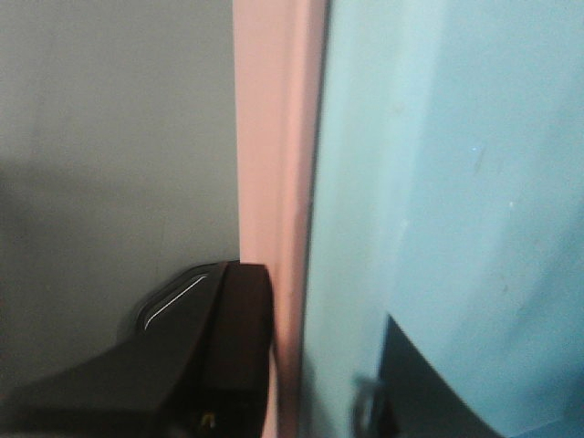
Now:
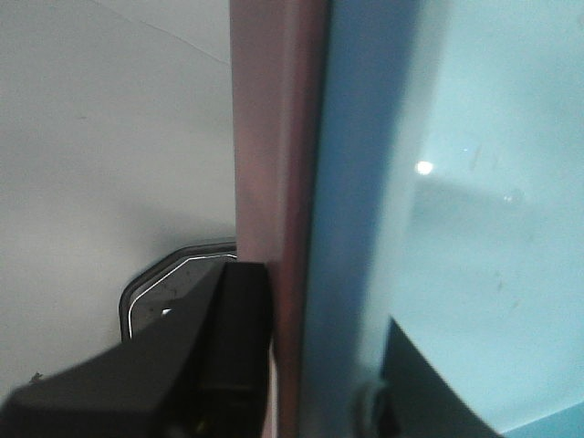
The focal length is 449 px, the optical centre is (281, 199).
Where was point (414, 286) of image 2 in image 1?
[415, 283]
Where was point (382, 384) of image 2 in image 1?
on the gripper
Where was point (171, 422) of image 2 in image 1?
on the gripper
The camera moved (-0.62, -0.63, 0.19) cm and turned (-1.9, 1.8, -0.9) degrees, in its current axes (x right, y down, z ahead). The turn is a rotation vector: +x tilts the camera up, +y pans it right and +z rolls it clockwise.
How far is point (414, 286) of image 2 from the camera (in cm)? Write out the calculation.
Match in image 1: (415, 283)
Lens distortion: small
With the camera's turn undone = (415, 283) rotated by (1.9, -1.8, 0.9) degrees = (398, 269)
Shift in y = 269 − 286 = -17 px
Pixels from centre = 269 − 199 = 70 px
Depth = (focal length × move down − pixels from centre × move ahead) ÷ shift = (449 × (-0.63) − 70 × 0.19) ÷ (-17) = (-282.87 − 13.3) ÷ (-17) = -296.17 ÷ (-17) = 17.4 cm
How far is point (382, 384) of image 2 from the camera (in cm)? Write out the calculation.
Match in image 1: it moves with the camera, so can't triangulate
Depth by eye ≈ 7.2 cm
